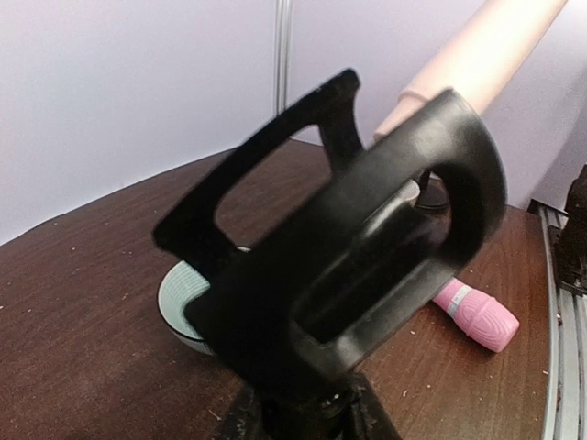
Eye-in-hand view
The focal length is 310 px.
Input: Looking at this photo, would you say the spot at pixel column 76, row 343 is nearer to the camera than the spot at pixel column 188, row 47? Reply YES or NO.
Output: YES
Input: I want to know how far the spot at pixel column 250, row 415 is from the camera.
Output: 2.5 in from the camera.
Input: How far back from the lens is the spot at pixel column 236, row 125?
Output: I'd estimate 29.4 in.
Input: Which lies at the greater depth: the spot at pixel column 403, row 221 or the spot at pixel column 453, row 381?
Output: Farther: the spot at pixel column 453, row 381
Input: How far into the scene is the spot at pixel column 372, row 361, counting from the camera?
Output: Somewhere near 9.7 in.
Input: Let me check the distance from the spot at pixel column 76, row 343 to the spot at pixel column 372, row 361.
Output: roughly 11.0 in
